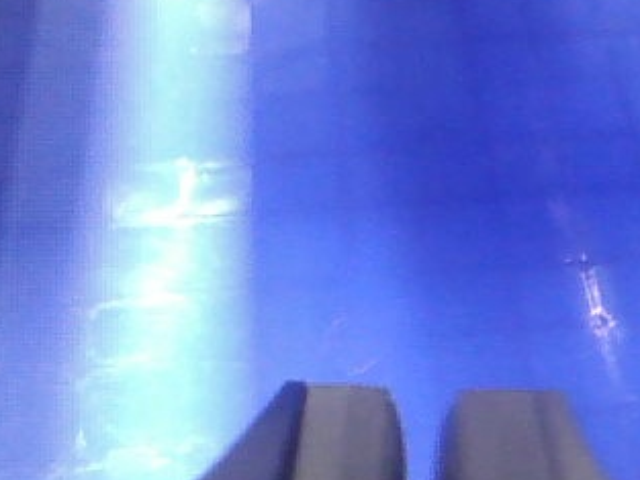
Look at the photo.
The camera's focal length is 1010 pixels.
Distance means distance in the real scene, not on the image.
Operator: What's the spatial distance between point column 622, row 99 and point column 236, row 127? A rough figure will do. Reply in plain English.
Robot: Between point column 622, row 99 and point column 236, row 127, the distance is 16cm.
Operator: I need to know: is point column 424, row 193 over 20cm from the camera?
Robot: Yep
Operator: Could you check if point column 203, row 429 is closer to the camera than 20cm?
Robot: Nope
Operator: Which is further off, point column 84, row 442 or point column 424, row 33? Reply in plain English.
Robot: Of point column 84, row 442 and point column 424, row 33, the one sitting further away is point column 424, row 33.
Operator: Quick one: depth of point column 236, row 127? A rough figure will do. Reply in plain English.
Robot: The range from the camera to point column 236, row 127 is 42cm.
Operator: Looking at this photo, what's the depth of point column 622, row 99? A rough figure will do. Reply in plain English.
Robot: From the viewpoint of this photo, point column 622, row 99 is 42cm away.
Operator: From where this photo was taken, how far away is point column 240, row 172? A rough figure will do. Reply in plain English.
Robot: Relative to the camera, point column 240, row 172 sits at a depth of 41cm.
